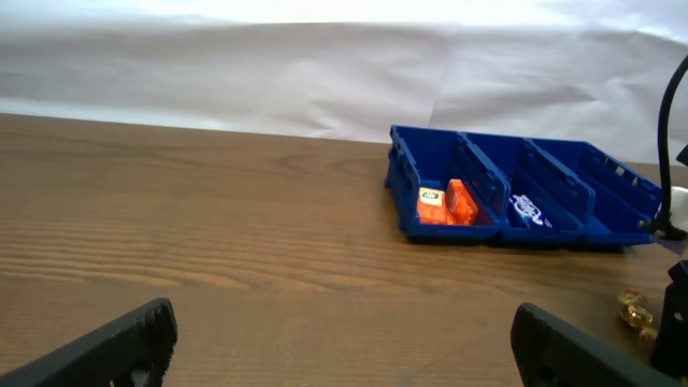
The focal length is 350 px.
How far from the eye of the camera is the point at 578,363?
0.067m

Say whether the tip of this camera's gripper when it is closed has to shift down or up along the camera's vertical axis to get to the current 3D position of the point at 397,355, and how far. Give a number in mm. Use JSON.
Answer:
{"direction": "down", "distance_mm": 91}

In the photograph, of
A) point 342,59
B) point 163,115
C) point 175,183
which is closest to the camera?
point 175,183

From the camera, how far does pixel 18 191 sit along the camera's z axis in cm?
39.3

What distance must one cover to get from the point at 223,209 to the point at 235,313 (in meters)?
0.152

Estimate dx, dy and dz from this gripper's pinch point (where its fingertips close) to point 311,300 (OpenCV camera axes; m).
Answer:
(-0.023, 0.058, 0.213)

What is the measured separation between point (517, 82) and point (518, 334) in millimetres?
582

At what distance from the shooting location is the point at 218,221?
387 mm

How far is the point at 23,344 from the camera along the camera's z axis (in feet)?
0.812

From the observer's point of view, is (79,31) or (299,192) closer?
(299,192)

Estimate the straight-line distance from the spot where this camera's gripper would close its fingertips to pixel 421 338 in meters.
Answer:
0.221

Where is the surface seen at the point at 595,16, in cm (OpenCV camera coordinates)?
(38.8, -26.7, 51.7)

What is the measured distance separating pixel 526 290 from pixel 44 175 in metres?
0.569

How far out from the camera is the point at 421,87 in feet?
1.846

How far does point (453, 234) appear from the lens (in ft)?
1.238

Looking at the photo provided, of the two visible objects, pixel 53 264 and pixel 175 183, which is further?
pixel 175 183

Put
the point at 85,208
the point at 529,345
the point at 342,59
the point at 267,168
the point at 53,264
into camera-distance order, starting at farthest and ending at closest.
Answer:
the point at 342,59
the point at 267,168
the point at 85,208
the point at 53,264
the point at 529,345

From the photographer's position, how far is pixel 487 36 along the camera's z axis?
1.717 ft

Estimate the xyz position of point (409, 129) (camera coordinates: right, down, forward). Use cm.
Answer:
(9.9, -8.8, 47.3)

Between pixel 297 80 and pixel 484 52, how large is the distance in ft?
0.964

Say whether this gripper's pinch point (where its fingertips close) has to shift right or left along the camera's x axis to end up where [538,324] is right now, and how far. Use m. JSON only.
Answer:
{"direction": "right", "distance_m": 0.047}

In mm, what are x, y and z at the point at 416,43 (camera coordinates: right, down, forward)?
(121, -228, 524)

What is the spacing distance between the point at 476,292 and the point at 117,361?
1.066 feet

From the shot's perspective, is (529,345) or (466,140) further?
(466,140)

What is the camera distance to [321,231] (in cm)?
39.2

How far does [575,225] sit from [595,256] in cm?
6.1

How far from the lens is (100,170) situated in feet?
1.470
